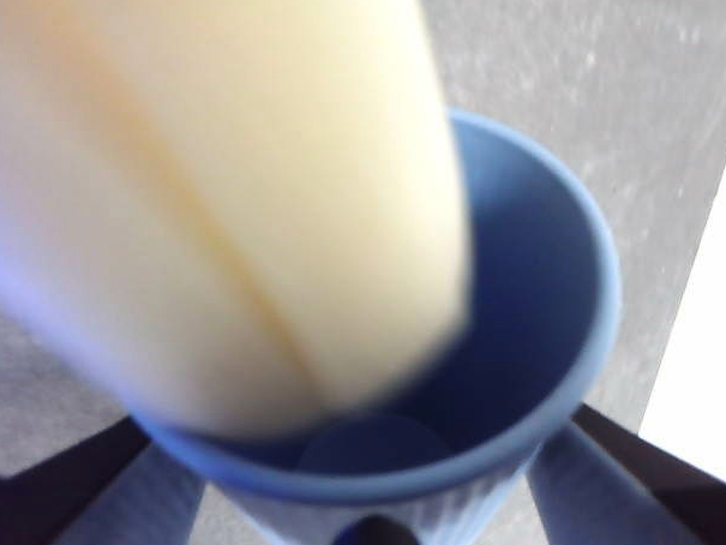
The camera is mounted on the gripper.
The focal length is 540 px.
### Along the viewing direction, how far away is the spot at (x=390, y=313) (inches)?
5.3 inches

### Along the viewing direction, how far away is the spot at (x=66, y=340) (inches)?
5.3 inches

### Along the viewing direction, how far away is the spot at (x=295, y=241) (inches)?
4.7 inches

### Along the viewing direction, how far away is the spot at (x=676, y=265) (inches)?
23.2 inches

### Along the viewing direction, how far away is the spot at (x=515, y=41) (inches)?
10.5 inches

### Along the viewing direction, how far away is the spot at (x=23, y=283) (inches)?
4.8 inches

